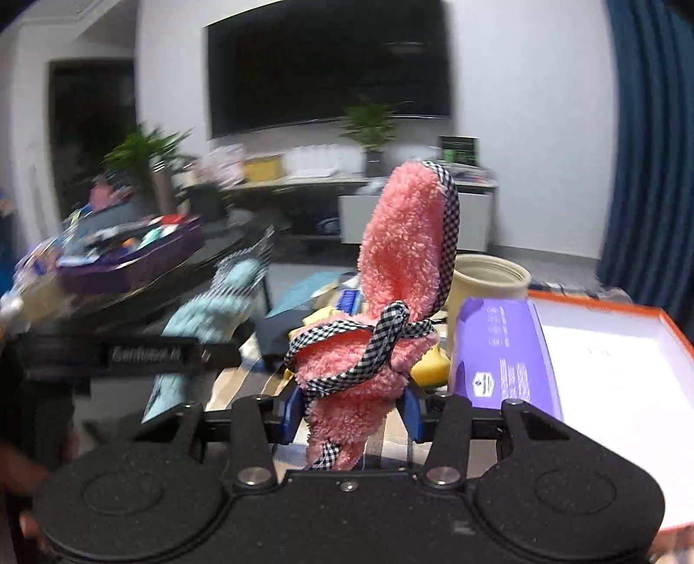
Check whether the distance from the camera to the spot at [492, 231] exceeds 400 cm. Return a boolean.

false

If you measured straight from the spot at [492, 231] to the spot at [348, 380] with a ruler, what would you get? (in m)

1.772 m

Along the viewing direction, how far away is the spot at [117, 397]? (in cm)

43.3 cm

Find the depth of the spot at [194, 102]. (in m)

1.659 m

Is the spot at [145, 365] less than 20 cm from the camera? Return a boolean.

true

